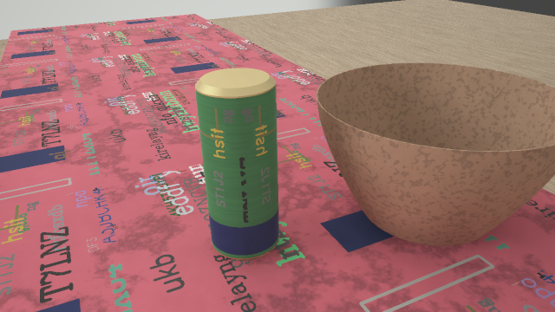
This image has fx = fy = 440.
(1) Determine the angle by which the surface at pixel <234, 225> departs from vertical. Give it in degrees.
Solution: roughly 0°
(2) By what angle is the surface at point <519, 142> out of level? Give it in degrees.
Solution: roughly 66°
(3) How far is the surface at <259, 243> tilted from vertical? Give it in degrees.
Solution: roughly 0°
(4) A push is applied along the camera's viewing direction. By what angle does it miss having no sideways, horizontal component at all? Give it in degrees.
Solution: roughly 63°
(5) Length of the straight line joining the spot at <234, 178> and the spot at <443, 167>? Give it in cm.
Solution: roughly 13 centimetres
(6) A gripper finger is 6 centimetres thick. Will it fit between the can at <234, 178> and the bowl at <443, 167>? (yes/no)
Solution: no
